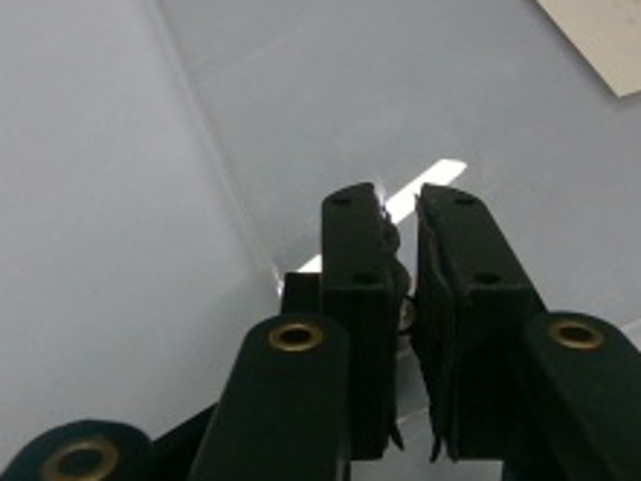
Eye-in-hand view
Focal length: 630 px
**Question:** checking depth order, point x=204, y=334 or point x=117, y=73 nearer the camera?
**Answer:** Point x=204, y=334

**Question:** i need the depth for point x=323, y=441
**Answer:** Approximately 5.9 centimetres

**Question:** Estimate how far point x=1, y=210 lies from point x=604, y=76 in the physical scene.
**Answer:** Approximately 13.7 centimetres

